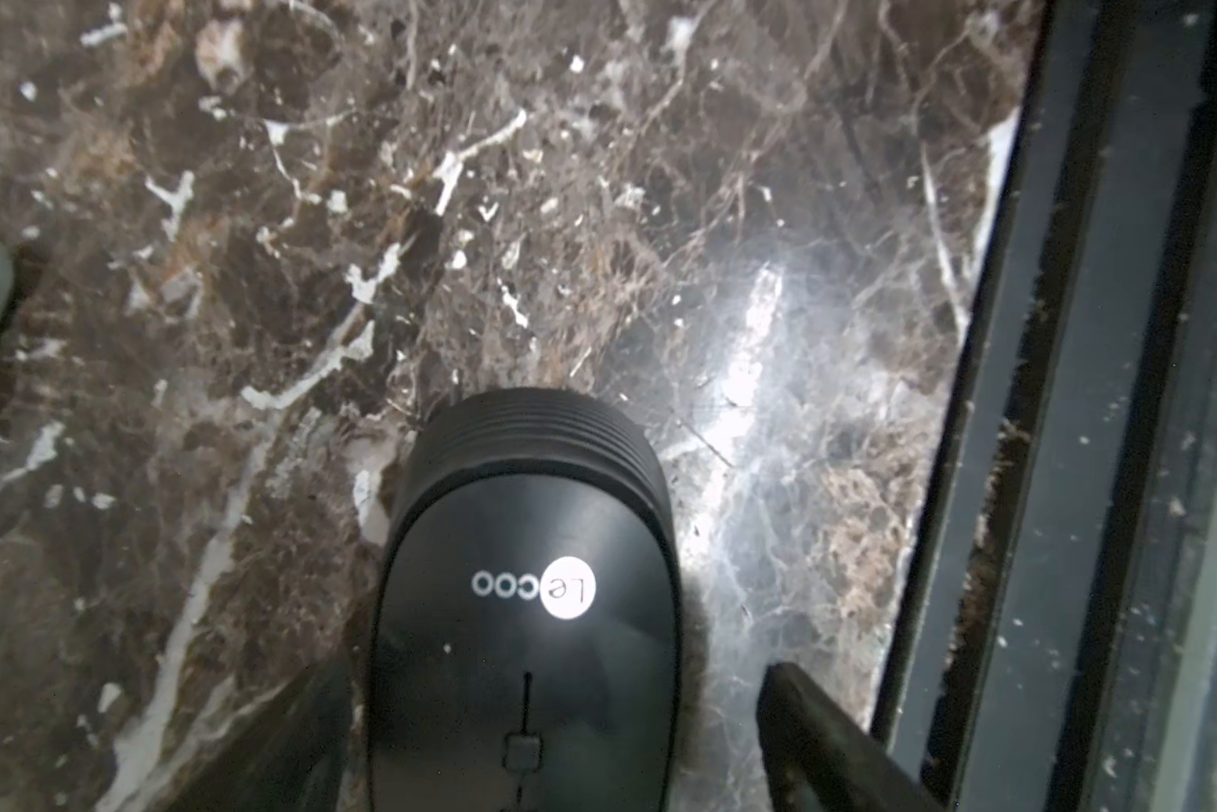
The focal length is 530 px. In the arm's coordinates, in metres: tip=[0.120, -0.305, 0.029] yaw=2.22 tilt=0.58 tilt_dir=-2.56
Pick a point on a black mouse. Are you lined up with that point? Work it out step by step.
Black mouse: at (528, 617)
Where the gripper would land: (551, 691)
Error right in the picture ≈ -0.003 m
Error up in the picture ≈ 0.014 m
Picture right, in the arm's axes = (cos(yaw), sin(yaw)) = (cos(2.22), sin(2.22)) = (-0.605, 0.797)
Picture up, in the arm's axes = (-sin(yaw), cos(yaw)) = (-0.797, -0.605)
Move = error right * picture right + error up * picture up = -0.003 * (-0.605, 0.797) + 0.014 * (-0.797, -0.605) = (-0.009, -0.011) m
New position = tip + move = (0.120, -0.305) + (-0.009, -0.011) = (0.111, -0.316) m
Length of the move = sqrt((-0.009)^2 + (-0.011)^2) = 0.014 m
Lined up (within 0.02 m)? 0.014 < 0.02, so yes
